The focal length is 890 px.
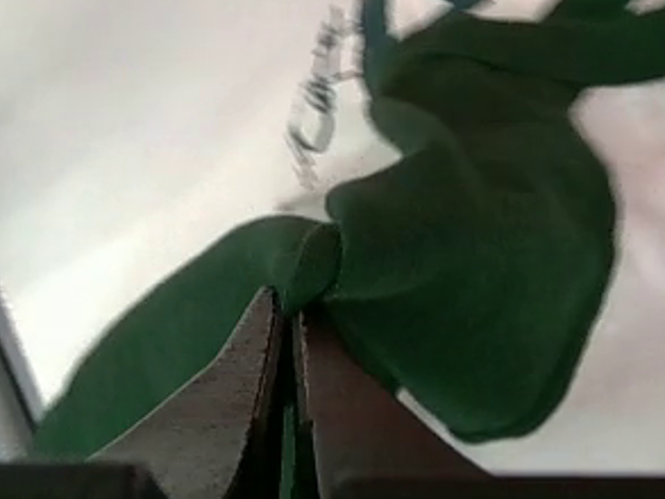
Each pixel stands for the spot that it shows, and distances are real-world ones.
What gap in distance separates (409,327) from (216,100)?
244mm

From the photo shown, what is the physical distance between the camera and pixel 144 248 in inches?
14.56

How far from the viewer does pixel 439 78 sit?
308 millimetres

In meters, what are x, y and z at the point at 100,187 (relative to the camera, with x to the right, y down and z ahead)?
(-0.101, -0.027, 0.383)

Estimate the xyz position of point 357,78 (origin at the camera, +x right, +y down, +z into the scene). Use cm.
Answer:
(0.9, -6.6, 33.9)

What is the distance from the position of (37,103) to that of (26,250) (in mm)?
71

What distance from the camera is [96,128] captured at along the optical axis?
15.40 inches

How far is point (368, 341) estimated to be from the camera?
0.494 ft

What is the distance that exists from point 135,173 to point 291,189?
0.236 ft

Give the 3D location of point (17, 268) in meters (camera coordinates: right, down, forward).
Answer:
(-0.137, 0.008, 0.381)

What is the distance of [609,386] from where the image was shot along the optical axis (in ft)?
1.03

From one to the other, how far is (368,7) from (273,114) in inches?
2.40

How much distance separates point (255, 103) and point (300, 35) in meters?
0.04

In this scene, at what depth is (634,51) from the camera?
1.022 ft

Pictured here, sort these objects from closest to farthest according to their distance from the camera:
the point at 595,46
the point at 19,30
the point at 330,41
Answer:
the point at 595,46, the point at 330,41, the point at 19,30

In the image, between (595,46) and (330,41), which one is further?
(330,41)

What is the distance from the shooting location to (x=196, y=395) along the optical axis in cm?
10.0

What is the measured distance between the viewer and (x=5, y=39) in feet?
1.37

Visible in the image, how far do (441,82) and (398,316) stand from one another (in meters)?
0.17

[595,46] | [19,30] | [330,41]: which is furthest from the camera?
[19,30]

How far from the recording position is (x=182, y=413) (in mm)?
94
